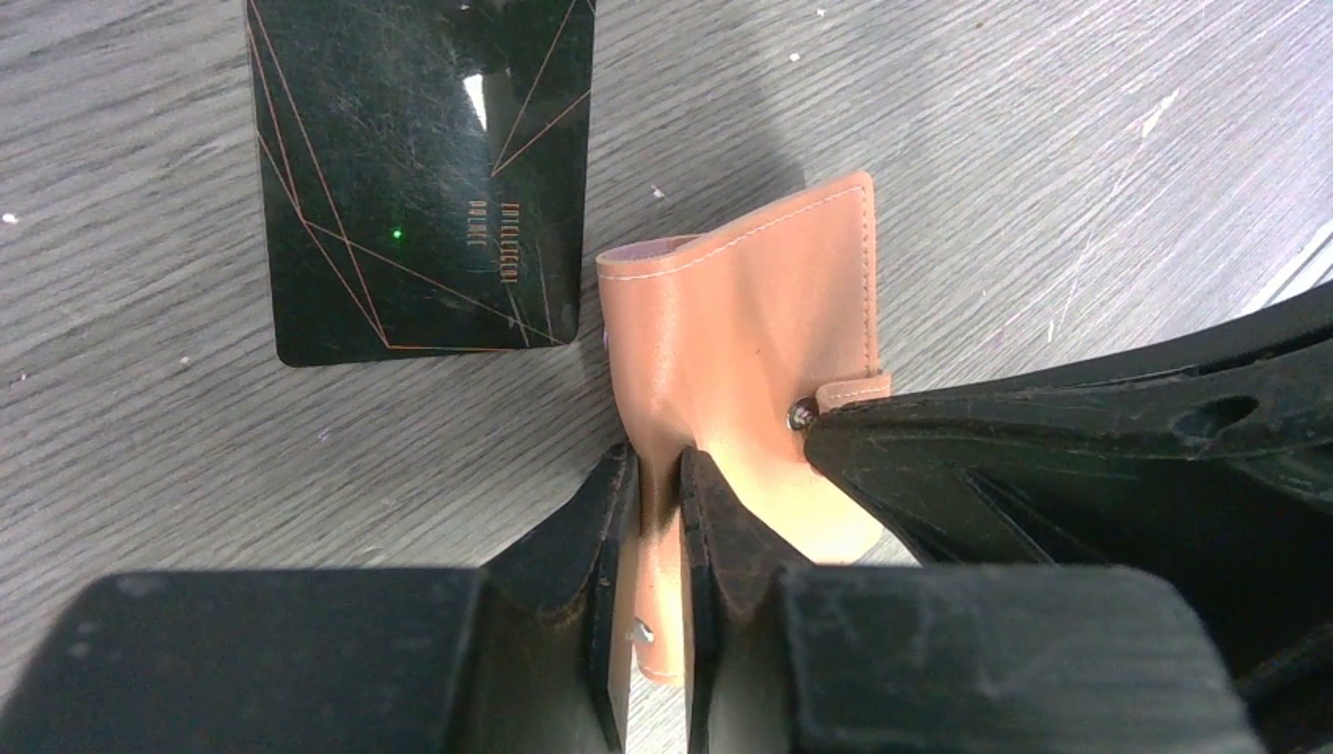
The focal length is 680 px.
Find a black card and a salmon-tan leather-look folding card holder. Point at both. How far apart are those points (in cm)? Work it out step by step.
Black card: at (423, 93), depth ~ 10.9 cm
Salmon-tan leather-look folding card holder: at (738, 305), depth ~ 13.6 cm
Offset across the image ~ 6.2 cm
Depth offset = 13.6 - 10.9 = 2.7 cm
Distance = sqrt(offset across the image**2 + depth offset**2) = sqrt(6.2**2 + 2.7**2) = 6.8 cm
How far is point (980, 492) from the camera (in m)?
0.125
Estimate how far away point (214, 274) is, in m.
0.100
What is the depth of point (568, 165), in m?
0.126
